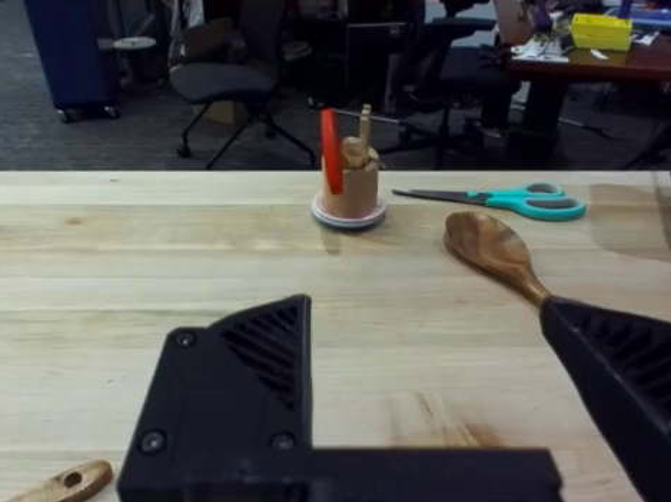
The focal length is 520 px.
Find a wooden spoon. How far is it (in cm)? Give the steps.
Location: (482, 242)
Opposite edges: (446, 219), (534, 273)
Size in pixels = sqrt((534 - 446)**2 + (273 - 219)**2) = 103 px
Physical size ~ 10.2 cm
Distance from the camera = focal length * physical size / size in pixels = 520 * 10.2 / 103 = 51.5 cm
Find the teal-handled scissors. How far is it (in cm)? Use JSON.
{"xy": [537, 199], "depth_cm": 58.5}
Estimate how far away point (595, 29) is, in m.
1.75
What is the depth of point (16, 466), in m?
0.33
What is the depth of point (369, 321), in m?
0.44
